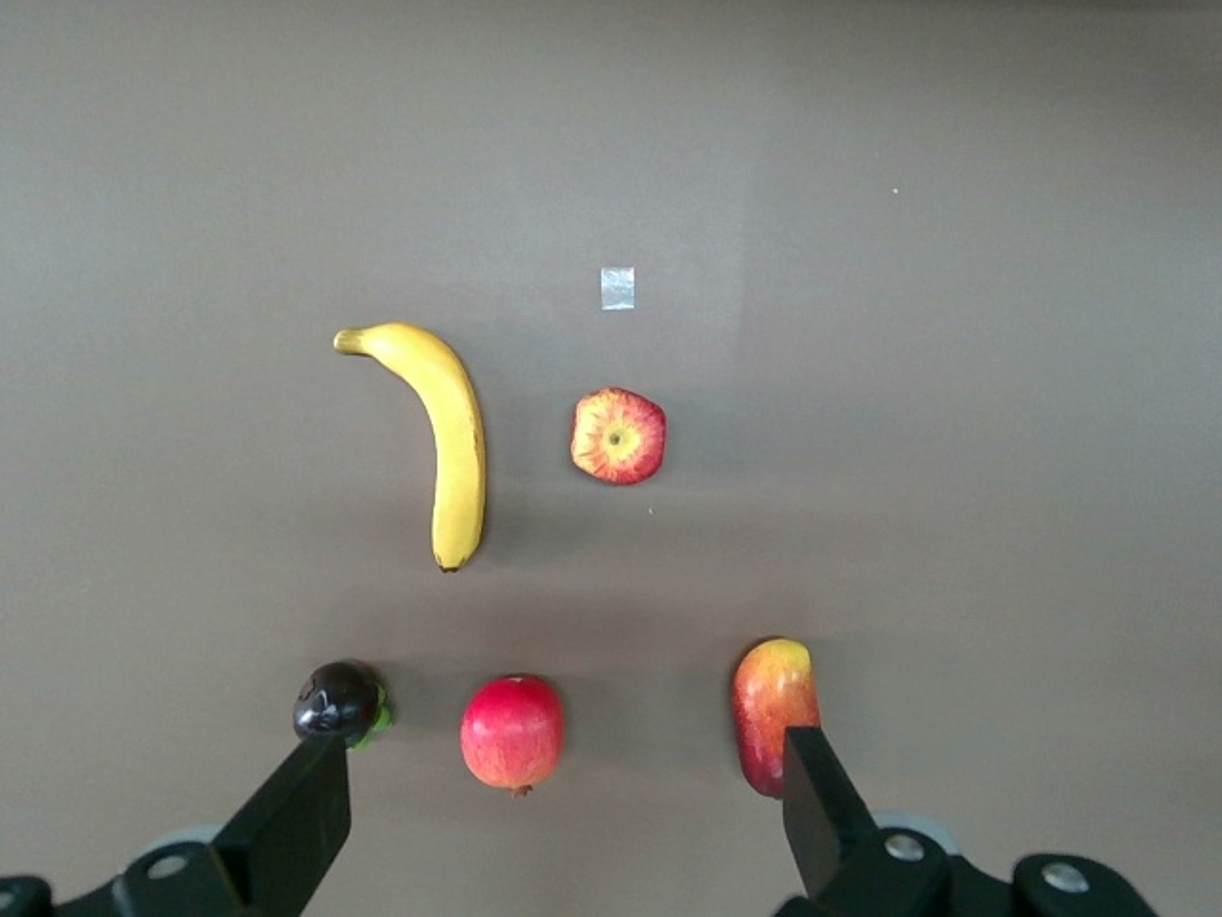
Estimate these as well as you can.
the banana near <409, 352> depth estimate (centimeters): 51.8
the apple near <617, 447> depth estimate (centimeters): 50.0
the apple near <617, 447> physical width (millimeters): 64
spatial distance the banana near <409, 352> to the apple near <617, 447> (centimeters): 16.1
